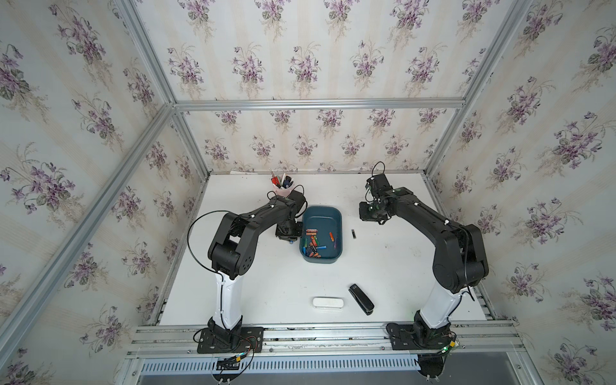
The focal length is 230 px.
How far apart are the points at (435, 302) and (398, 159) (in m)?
0.797
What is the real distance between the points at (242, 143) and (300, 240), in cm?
56.3
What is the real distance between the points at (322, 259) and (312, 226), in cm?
16.1
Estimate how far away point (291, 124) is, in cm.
106.8
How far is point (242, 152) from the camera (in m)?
1.179
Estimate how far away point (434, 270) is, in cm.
53.4
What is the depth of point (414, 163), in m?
1.251
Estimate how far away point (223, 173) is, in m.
1.249
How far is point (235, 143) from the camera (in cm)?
112.9
